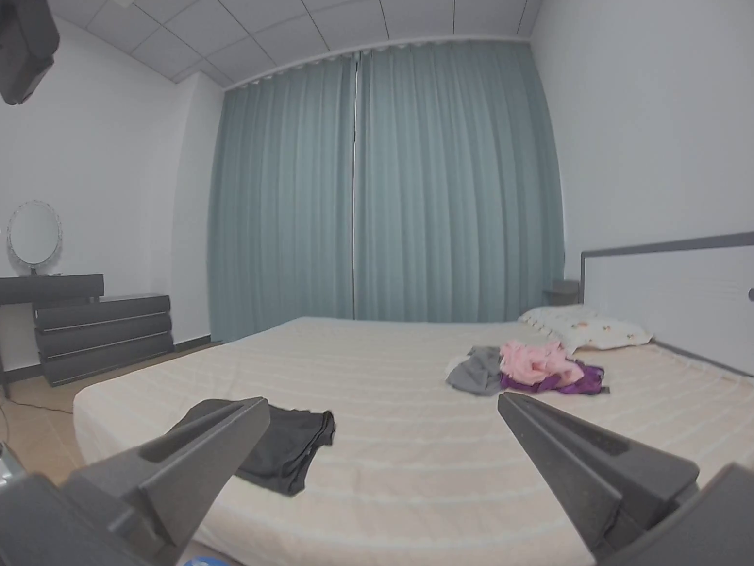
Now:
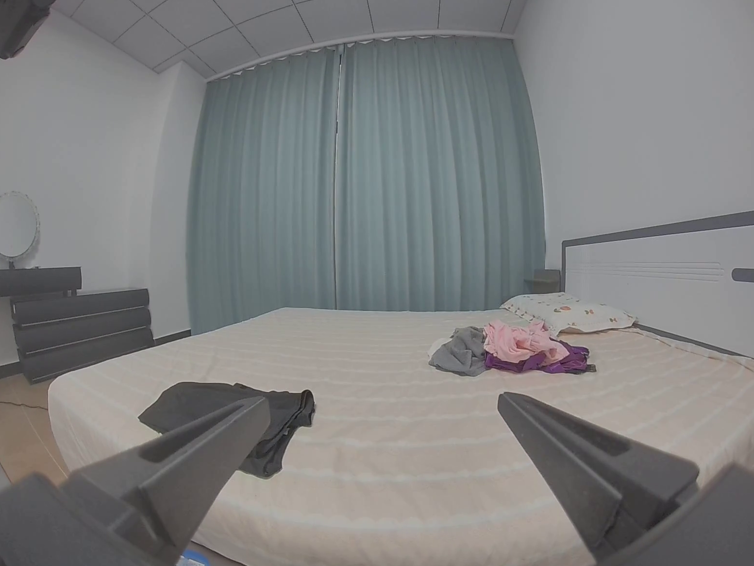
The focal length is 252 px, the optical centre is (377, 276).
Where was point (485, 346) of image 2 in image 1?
[501, 366]
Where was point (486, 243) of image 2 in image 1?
[504, 253]
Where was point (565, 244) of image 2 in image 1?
[584, 254]
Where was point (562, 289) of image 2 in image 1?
[581, 301]
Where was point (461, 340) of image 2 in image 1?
[478, 360]
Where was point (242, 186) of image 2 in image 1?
[262, 195]
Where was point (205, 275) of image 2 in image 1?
[225, 282]
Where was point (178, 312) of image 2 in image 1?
[199, 319]
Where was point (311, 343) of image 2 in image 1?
[330, 356]
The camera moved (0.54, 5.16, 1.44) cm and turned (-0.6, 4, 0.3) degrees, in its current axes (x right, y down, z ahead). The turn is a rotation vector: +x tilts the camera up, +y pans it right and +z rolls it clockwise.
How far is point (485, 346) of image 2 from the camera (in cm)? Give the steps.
Match in image 1: (501, 366)
Lens distortion: too large to triangulate
Estimated depth ≈ 68.0 cm
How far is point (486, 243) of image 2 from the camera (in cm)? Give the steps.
Match in image 1: (504, 253)
Lens distortion: too large to triangulate
Estimated depth ≈ 185.0 cm
